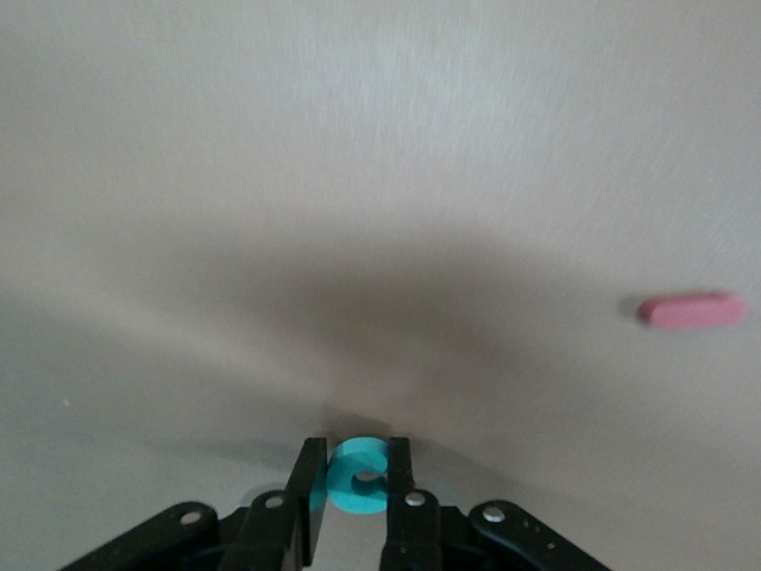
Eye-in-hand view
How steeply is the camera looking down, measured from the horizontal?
78 degrees.
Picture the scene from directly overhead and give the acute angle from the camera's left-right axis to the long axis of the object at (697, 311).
4 degrees.
